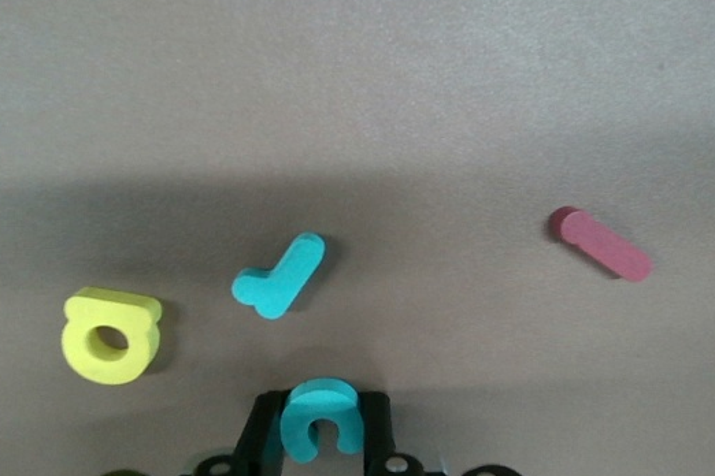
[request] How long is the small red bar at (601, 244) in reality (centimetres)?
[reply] 3 centimetres
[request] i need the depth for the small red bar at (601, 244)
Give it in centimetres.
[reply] 14 centimetres
